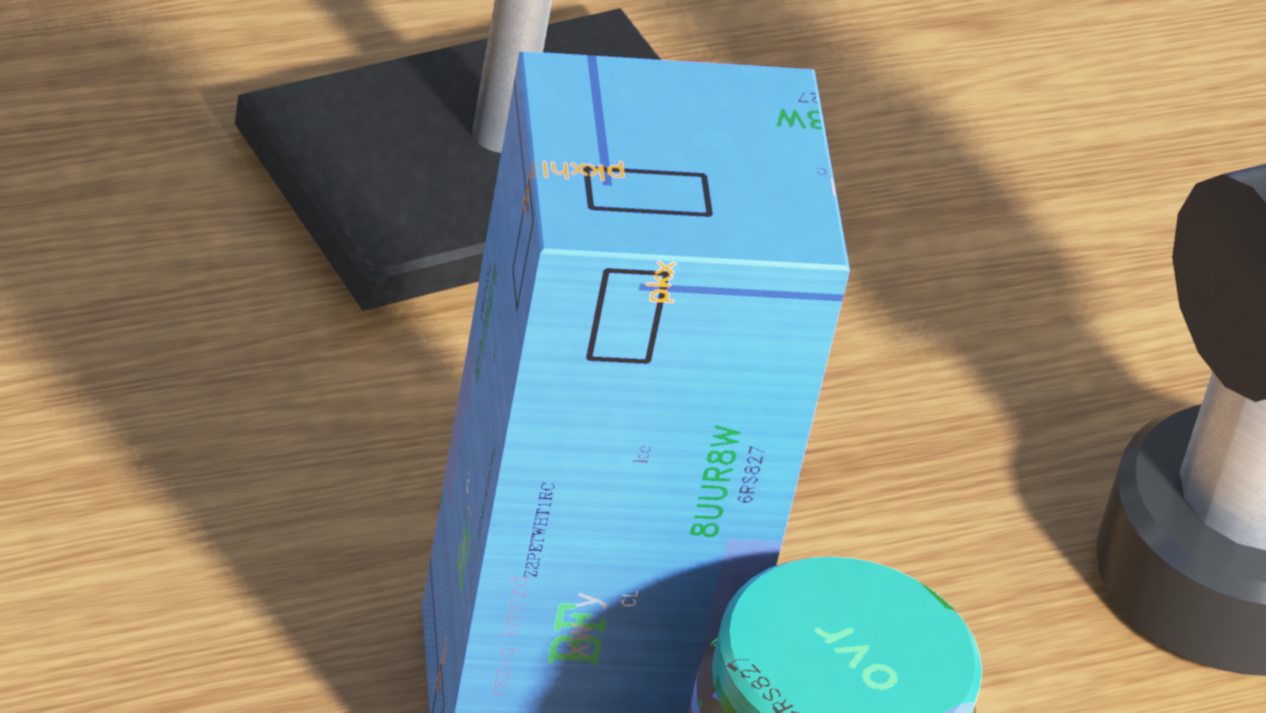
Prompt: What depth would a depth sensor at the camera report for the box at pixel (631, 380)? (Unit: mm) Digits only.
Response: 1075

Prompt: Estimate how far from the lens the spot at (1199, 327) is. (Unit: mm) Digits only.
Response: 1205

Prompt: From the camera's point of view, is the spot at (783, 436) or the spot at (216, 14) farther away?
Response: spot at (216, 14)

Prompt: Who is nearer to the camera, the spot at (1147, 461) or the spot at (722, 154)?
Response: spot at (722, 154)

